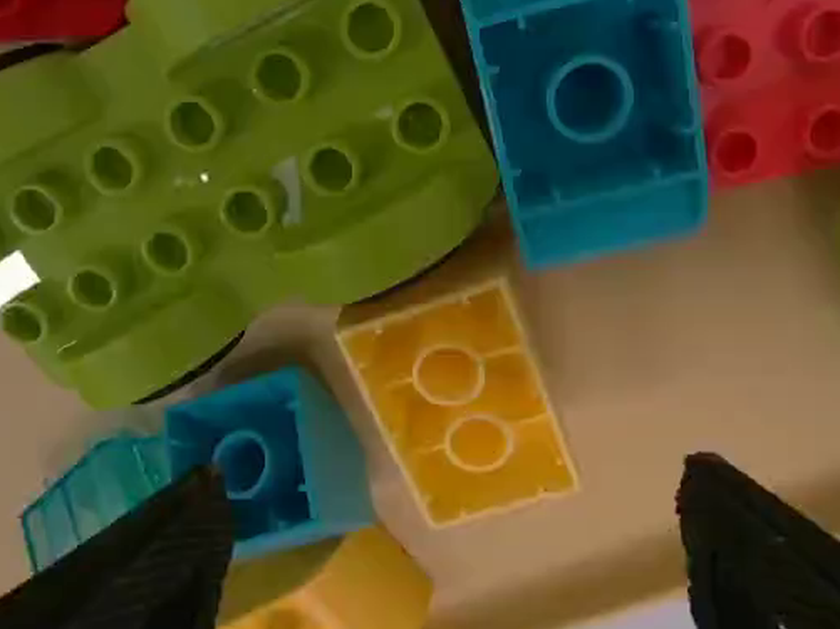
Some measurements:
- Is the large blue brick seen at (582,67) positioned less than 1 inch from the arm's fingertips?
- No.
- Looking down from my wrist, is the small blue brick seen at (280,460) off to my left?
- Yes.
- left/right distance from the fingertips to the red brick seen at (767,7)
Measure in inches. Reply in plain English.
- Roughly 2.0 inches to the right for the red brick seen at (767,7).
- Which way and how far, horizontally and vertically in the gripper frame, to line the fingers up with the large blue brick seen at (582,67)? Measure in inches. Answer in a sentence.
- In the tool frame, pointing the fingers straight at the large blue brick seen at (582,67) calls for a shift of 0.8 inches to the right and 2.1 inches up.
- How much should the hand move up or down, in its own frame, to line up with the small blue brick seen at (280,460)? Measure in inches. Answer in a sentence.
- The up/down move of the end effector in its own frame that lines it up with the small blue brick seen at (280,460) is 0.9 inches down.
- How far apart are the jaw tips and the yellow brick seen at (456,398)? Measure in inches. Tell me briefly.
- 1.2 inches, roughly.
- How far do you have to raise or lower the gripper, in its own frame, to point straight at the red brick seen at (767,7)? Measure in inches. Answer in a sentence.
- For the arm to point straight at the red brick seen at (767,7), its up/down shift in gripper coordinates is 2.5 inches up.
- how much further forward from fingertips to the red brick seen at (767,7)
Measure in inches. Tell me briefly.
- Approx. 1.7 inches.
